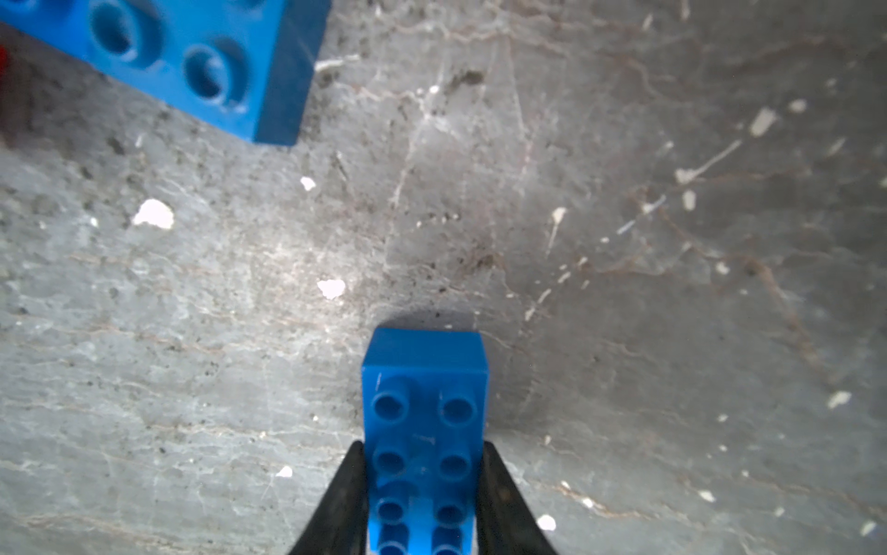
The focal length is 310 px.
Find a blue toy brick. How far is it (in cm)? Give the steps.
Pixel: (426, 371)
Edge pixels: (365, 441), (482, 441)
Apparent size = 482 - 365 = 117 px
True size ≈ 3.1 cm
Distance from the camera = focal length * true size / apparent size = 310 * 3.1 / 117 = 8.2 cm
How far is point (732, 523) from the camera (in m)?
0.114
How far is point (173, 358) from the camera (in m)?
0.100
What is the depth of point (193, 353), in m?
0.099
